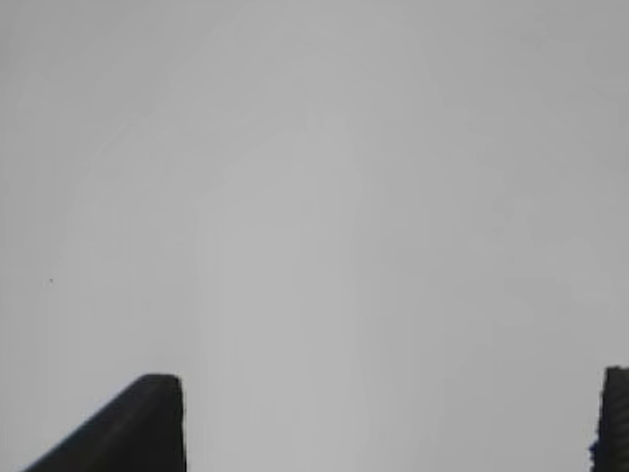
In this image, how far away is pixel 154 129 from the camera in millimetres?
500

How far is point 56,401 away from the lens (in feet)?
1.289

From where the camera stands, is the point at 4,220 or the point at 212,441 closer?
the point at 212,441

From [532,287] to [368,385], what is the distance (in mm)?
97

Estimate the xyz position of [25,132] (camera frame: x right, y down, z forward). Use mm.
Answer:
(-171, -61, 510)

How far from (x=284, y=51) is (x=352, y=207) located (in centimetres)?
14.0

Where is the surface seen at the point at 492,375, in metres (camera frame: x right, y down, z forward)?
(0.083, 0.065, 0.371)

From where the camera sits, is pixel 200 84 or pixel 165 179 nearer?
pixel 165 179

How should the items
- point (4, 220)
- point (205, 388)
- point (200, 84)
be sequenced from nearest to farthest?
point (205, 388) < point (4, 220) < point (200, 84)

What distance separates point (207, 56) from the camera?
1.760 ft

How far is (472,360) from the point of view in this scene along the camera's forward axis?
14.85 inches

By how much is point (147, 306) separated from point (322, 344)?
9.3cm

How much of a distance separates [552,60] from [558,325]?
195mm

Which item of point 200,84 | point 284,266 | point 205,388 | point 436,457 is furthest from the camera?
point 200,84

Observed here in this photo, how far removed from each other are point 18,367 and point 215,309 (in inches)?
3.76

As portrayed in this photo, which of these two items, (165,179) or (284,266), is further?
(165,179)

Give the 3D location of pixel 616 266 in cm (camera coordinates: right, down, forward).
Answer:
(15.3, 1.5, 39.9)

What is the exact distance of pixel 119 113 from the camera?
51.3 centimetres

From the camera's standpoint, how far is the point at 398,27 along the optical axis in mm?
534

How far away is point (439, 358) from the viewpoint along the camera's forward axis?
38.0cm

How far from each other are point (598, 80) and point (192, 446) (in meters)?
0.317

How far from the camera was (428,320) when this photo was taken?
0.394 m

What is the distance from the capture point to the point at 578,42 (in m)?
0.506
